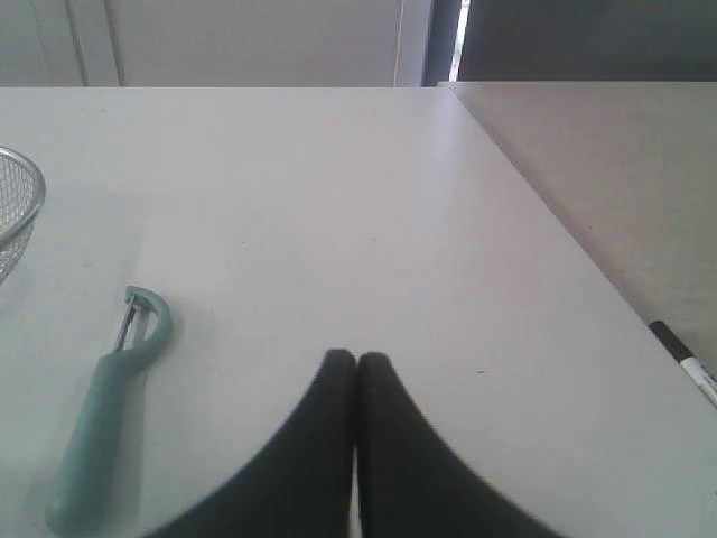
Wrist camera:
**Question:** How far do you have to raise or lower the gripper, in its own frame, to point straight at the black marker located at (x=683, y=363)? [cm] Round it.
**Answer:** 10 down

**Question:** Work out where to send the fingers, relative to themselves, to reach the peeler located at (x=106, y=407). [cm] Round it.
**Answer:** 12 to the left, 9 down, 13 forward

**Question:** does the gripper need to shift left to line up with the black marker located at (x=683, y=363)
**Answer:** No

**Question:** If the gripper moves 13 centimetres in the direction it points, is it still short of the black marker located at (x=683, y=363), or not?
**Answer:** Yes

